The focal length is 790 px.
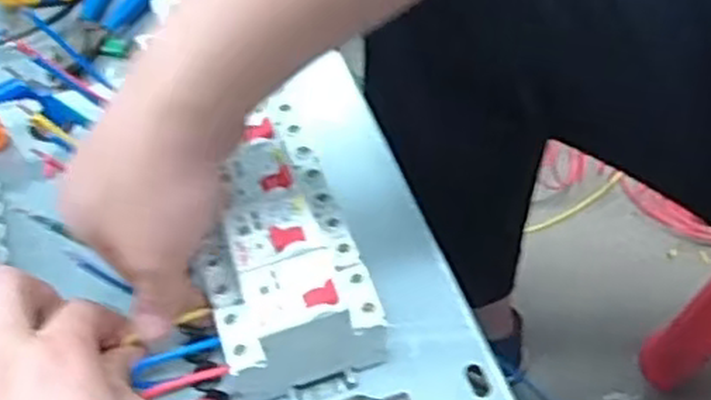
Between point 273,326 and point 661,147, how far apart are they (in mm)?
327

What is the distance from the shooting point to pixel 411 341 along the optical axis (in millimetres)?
420

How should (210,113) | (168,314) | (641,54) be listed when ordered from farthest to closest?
1. (641,54)
2. (168,314)
3. (210,113)

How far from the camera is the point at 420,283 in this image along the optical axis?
17.35 inches

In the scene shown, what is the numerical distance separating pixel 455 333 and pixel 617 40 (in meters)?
0.214

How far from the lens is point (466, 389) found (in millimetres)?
403

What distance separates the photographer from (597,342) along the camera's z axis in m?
0.934

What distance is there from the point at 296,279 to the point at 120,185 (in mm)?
95

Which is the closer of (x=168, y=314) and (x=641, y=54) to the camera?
(x=168, y=314)

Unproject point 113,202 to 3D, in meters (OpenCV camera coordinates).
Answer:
(-0.099, 0.002, 0.327)

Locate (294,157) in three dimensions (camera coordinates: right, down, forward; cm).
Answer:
(-3.4, -2.3, 45.2)

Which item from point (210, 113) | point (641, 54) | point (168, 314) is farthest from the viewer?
point (641, 54)

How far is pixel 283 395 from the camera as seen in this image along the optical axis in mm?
406

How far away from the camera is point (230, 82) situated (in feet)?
1.007

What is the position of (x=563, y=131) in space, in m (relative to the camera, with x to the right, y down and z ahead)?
(0.151, -0.048, 0.570)

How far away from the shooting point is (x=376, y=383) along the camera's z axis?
1.335 ft

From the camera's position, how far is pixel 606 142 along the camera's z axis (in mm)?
565

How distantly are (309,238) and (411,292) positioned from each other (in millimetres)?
83

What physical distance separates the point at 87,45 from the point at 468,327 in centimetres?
36.7

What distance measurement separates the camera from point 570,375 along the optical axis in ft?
2.940

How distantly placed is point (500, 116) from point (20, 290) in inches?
13.68

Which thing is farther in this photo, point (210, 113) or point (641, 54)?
point (641, 54)
